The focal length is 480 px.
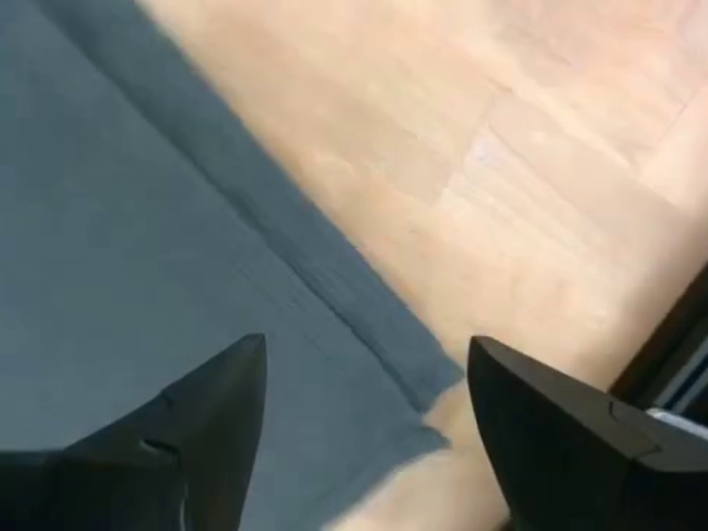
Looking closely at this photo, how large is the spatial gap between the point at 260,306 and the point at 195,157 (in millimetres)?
57

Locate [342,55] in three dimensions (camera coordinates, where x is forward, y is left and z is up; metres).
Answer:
(0.148, 0.004, 0.065)

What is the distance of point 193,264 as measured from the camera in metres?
0.161

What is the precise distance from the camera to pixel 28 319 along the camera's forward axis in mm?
153

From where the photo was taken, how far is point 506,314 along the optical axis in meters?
0.205

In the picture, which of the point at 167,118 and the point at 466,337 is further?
the point at 466,337

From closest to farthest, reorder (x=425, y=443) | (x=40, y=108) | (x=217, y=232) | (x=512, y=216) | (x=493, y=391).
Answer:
1. (x=493, y=391)
2. (x=40, y=108)
3. (x=217, y=232)
4. (x=512, y=216)
5. (x=425, y=443)

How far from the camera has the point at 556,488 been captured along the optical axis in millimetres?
74

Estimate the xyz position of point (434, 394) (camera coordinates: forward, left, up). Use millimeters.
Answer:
(211, -35, -56)

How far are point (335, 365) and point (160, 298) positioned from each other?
7.3cm

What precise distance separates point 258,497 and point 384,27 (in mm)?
193

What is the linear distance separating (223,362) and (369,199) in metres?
0.098

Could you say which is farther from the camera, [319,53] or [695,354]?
[695,354]

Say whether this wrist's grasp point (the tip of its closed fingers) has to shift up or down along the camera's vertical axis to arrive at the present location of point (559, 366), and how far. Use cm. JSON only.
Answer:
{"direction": "down", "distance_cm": 2.7}

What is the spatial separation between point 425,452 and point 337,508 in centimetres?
4.9

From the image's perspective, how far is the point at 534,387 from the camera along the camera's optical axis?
0.080 m

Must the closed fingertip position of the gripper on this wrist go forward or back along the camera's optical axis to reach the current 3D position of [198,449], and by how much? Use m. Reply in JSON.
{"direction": "back", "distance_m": 0.049}

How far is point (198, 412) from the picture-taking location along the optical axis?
65 mm

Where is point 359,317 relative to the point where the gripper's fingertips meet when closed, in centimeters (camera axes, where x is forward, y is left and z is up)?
(7.7, 0.2, -0.1)

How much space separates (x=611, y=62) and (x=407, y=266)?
0.331ft

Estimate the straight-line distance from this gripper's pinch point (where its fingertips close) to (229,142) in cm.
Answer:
8.2

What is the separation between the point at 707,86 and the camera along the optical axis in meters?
0.185

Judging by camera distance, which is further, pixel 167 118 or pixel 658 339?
pixel 658 339

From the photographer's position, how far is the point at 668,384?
0.213 m

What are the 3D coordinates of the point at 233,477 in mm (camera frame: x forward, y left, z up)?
(78, 20, -35)

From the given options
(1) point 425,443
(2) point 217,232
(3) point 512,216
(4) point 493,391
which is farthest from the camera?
(1) point 425,443

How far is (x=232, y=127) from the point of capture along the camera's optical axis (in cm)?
14.7
